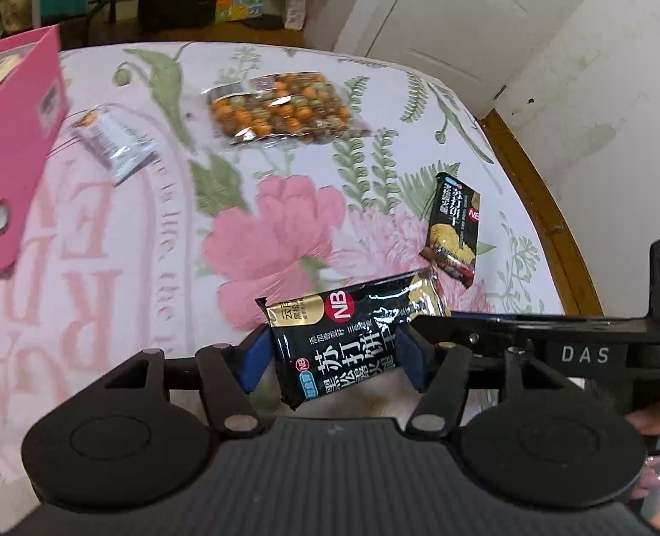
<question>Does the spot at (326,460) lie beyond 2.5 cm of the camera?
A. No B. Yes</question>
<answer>B</answer>
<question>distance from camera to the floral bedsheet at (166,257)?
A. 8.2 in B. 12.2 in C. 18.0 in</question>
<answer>A</answer>
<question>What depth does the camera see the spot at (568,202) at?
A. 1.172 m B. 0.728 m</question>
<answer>A</answer>
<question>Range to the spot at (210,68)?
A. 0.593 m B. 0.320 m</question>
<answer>B</answer>
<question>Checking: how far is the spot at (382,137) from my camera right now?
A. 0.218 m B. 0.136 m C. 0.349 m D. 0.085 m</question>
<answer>C</answer>
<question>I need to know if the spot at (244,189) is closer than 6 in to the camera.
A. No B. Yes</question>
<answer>A</answer>
